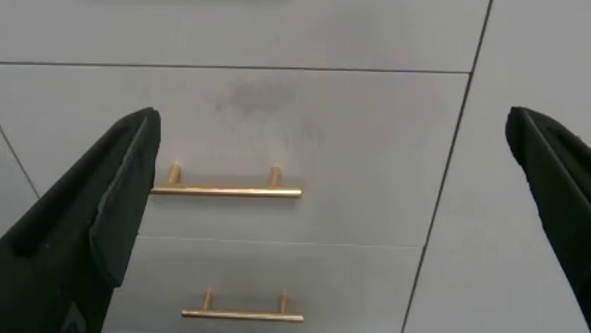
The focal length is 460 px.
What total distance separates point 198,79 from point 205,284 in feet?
1.185

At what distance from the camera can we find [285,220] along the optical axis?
20.76 inches

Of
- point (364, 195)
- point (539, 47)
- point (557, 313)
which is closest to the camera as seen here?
point (539, 47)

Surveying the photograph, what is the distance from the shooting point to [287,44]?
0.356 metres

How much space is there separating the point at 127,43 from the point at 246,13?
9.9 cm

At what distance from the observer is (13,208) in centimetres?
53.5

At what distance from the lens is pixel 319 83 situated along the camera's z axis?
38.4cm

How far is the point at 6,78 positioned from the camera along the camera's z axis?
38.8 cm

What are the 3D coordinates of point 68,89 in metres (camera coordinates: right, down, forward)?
(-0.196, -0.067, 0.395)

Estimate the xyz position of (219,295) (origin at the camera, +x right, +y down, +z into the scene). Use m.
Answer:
(-0.109, 0.182, 0.676)

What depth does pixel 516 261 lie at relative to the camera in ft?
1.911

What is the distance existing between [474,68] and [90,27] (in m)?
0.305

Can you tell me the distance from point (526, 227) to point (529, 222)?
0.011 metres

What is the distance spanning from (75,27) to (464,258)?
0.496 metres

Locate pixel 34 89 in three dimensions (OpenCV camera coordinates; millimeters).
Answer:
(-226, -67, 396)

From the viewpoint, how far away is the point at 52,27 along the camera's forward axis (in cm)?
34.8

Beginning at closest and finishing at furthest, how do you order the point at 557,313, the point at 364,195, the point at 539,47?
the point at 539,47, the point at 364,195, the point at 557,313

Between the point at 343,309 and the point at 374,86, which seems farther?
the point at 343,309

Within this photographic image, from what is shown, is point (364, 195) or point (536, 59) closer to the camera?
point (536, 59)

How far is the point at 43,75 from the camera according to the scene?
0.384 meters

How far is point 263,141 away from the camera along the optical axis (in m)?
0.437

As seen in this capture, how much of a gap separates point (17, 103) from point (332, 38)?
286 mm

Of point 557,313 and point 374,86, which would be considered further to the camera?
point 557,313
